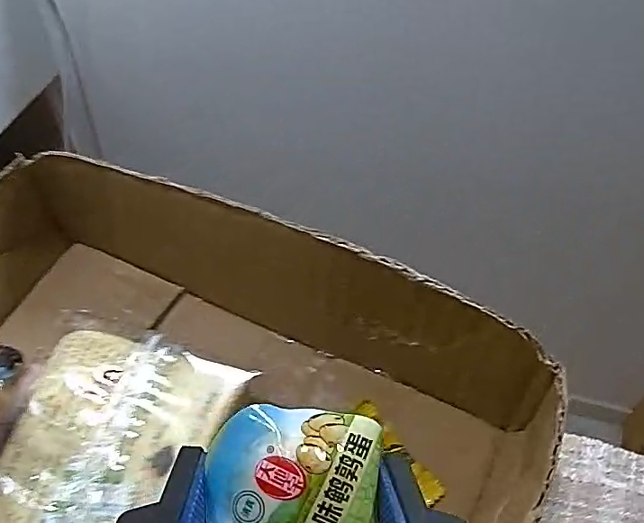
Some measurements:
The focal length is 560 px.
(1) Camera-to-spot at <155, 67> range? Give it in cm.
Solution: 64.3 centimeters
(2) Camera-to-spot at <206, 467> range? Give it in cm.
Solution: 10.9 centimeters
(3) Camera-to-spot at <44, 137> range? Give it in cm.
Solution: 73.9 centimeters
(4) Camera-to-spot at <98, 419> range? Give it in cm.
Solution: 17.8 centimeters
